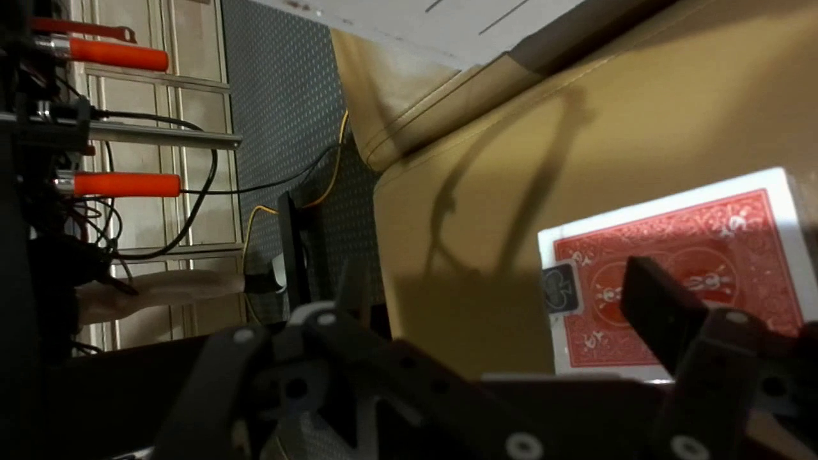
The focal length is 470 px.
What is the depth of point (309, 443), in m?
1.447
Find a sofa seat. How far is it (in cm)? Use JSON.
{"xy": [651, 133], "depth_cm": 21.9}
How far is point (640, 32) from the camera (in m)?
0.234
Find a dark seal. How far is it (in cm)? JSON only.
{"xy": [560, 289], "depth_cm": 19.9}
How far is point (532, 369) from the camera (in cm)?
26.4
